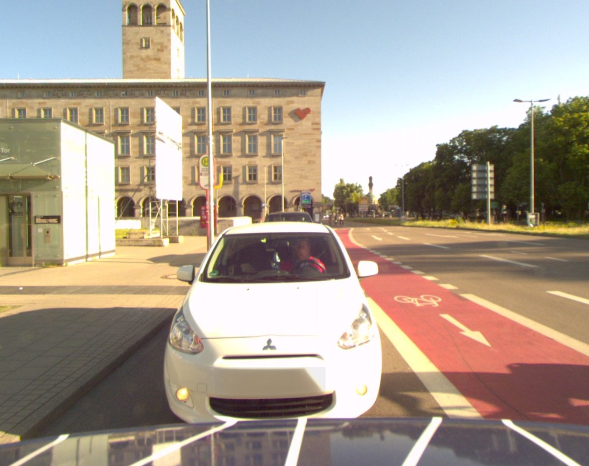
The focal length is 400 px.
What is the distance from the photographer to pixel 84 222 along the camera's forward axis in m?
12.6

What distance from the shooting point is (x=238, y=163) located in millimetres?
55724

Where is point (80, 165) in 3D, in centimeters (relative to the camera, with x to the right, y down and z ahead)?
(-661, -211, 1240)

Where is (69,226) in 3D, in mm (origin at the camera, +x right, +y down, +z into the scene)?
(-6611, -214, 11855)

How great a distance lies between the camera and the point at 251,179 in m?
58.8

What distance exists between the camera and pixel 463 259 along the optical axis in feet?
42.8

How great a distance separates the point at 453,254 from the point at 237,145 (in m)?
45.3

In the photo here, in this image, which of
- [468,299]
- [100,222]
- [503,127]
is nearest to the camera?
[468,299]

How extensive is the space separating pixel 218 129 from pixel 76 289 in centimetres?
4977

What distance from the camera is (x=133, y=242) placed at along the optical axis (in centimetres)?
1876

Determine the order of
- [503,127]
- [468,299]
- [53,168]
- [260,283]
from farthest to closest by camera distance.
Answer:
[503,127]
[53,168]
[468,299]
[260,283]

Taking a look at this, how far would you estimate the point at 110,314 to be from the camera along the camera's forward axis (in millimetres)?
6639

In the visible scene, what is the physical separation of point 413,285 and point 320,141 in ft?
160

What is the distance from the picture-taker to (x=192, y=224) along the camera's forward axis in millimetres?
28204

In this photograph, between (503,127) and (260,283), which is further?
(503,127)

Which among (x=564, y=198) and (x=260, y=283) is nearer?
(x=260, y=283)

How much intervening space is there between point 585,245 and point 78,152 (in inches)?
755

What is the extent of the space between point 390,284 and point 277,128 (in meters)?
49.0

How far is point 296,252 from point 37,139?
10.7 meters

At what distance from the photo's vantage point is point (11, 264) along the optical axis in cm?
1199

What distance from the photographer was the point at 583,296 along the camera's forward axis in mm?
7383

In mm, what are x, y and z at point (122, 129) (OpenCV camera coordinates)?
(-23918, -14454, 55443)

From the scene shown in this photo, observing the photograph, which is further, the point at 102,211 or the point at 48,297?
the point at 102,211
